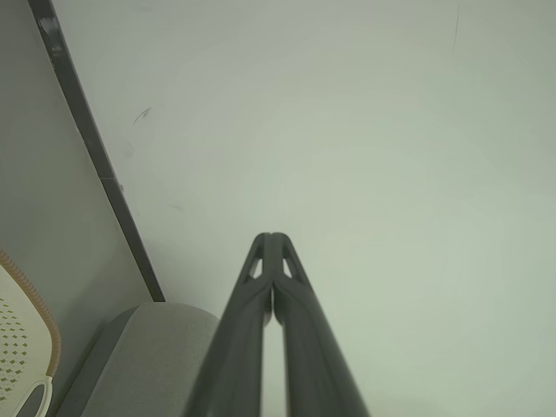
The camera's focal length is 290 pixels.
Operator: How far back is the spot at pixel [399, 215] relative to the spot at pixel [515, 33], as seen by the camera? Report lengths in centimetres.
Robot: around 24.7 cm
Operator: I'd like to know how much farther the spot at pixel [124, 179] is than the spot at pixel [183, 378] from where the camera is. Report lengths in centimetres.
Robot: around 17.7 cm
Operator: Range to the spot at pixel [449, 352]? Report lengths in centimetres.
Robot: around 112.4 cm
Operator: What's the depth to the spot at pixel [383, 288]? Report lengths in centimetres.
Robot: around 96.2 cm
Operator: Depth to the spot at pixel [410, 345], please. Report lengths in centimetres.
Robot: around 111.5 cm
